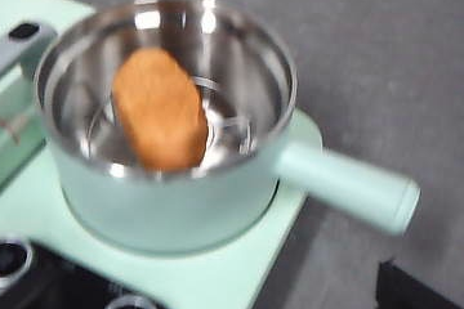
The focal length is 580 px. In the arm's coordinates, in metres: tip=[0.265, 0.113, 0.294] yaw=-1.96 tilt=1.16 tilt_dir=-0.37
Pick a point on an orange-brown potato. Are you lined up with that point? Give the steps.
Orange-brown potato: pixel (160, 108)
Going straight down, the gripper lands: below the image
Gap right in the image ~ -0.038 m
Gap up in the image ~ 0.188 m
Image right, in the arm's axes = (cos(yaw), sin(yaw)) = (cos(-1.96), sin(-1.96)) = (-0.379, -0.925)
Image up, in the arm's axes = (-sin(yaw), cos(yaw)) = (0.925, -0.379)
Move = gap right * image right + gap up * image up = -0.038 * (-0.379, -0.925) + 0.188 * (0.925, -0.379) = (0.188, -0.036) m
New position = tip + move = (0.265, 0.113) + (0.188, -0.036) = (0.453, 0.077) m
Length of the move = sqrt(0.188**2 + (-0.036)**2) = 0.191 m
Lined up (within 0.02 m)? 0.191 >= 0.02, so no
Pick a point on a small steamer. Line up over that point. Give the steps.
Small steamer: pixel (168, 174)
Going straight down, the gripper lands: below the image
Gap right in the image ~ -0.030 m
Gap up in the image ~ 0.140 m
Image right, in the arm's axes = (cos(yaw), sin(yaw)) = (cos(-1.96), sin(-1.96)) = (-0.379, -0.925)
Image up, in the arm's axes = (-sin(yaw), cos(yaw)) = (0.925, -0.379)
Move = gap right * image right + gap up * image up = -0.030 * (-0.379, -0.925) + 0.140 * (0.925, -0.379) = (0.141, -0.025) m
New position = tip + move = (0.265, 0.113) + (0.141, -0.025) = (0.406, 0.088) m
Length of the move = sqrt(0.141**2 + (-0.025)**2) = 0.143 m
Lined up already (within 0.02 m)? 0.143 >= 0.02, so no
